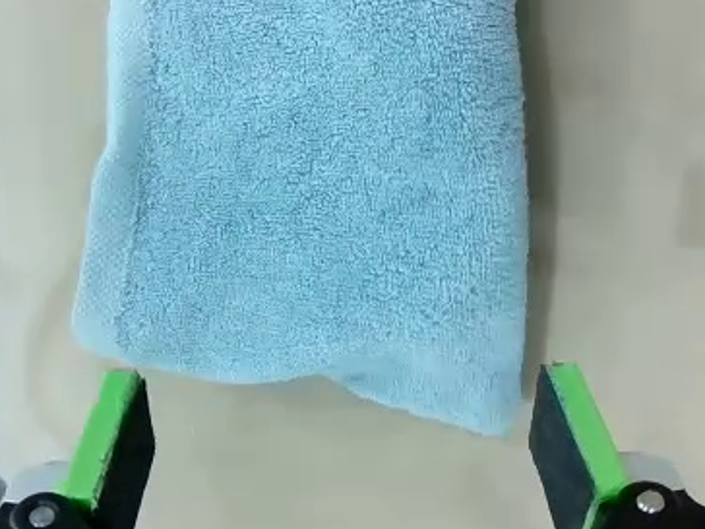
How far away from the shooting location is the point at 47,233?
395 millimetres

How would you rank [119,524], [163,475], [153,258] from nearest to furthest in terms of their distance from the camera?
[119,524] < [153,258] < [163,475]

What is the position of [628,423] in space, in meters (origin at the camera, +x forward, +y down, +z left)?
(0.209, 0.052, -0.088)

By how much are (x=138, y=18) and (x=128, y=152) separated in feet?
0.185

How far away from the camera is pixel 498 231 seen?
0.201 metres

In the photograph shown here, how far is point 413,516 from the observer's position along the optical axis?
0.280 metres

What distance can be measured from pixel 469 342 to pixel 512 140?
0.066 metres

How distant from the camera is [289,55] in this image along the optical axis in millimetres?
227

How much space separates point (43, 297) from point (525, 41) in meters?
0.354

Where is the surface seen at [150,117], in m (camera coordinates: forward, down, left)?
(0.278, -0.060, 0.084)

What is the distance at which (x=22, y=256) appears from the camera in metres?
0.430

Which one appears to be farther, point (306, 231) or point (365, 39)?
point (306, 231)

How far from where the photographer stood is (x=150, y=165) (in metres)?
0.282

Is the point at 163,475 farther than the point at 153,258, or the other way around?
the point at 163,475

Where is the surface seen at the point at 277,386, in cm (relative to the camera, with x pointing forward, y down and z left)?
(30.5, 5.4, 3.2)

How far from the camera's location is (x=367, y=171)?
0.733 ft

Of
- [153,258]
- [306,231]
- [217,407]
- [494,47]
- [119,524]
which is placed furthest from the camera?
[217,407]

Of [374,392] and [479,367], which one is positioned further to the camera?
[374,392]

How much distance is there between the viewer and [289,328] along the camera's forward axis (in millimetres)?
260

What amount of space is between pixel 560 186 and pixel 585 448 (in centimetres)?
10.8

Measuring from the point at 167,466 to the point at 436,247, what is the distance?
253mm

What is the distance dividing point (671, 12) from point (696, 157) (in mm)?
39

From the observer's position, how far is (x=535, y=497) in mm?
239
